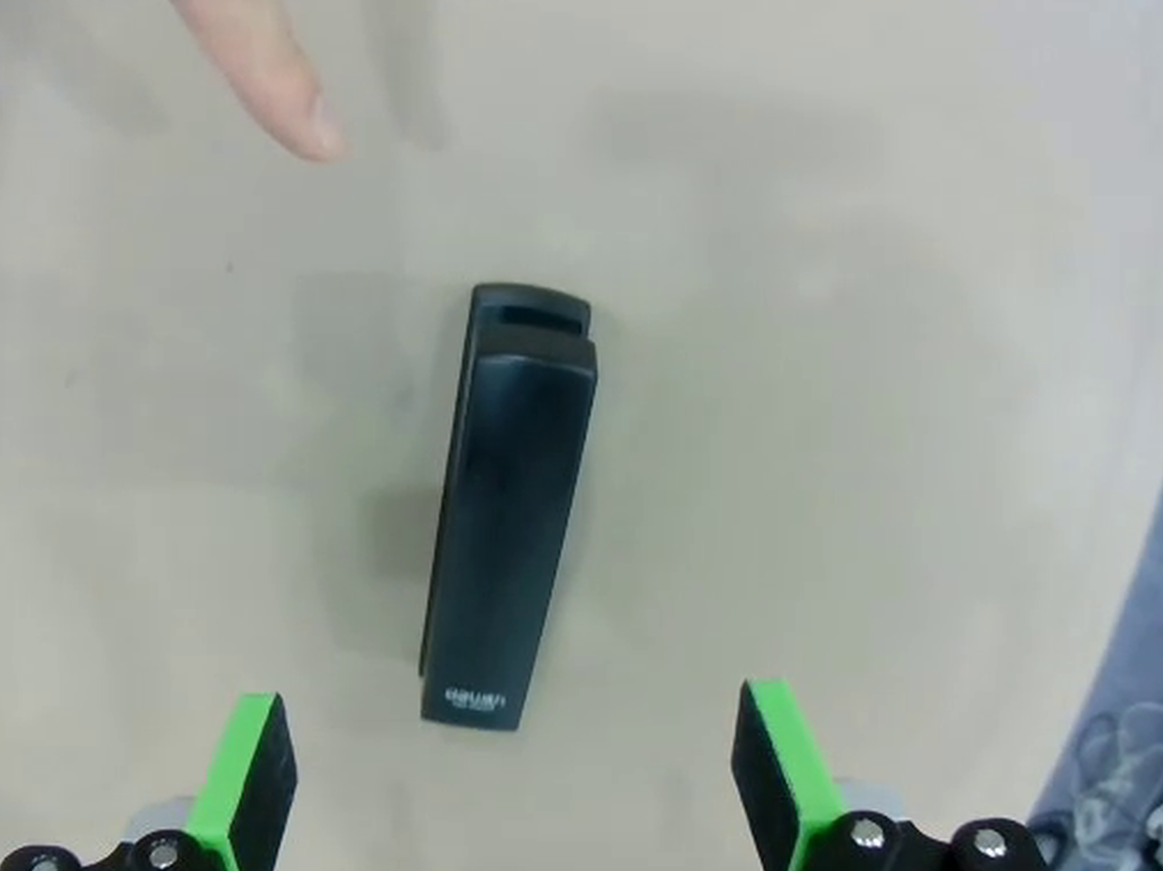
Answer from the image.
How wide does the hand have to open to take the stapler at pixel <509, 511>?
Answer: Probably around 2.9 cm.
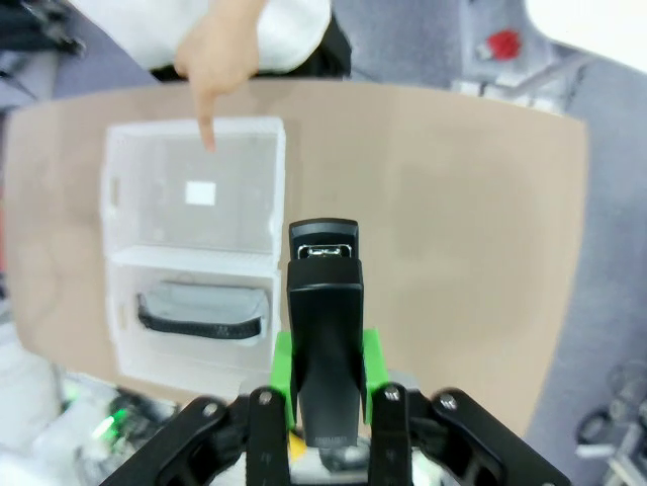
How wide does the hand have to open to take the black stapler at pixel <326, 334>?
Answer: Probably around 2.4 cm.
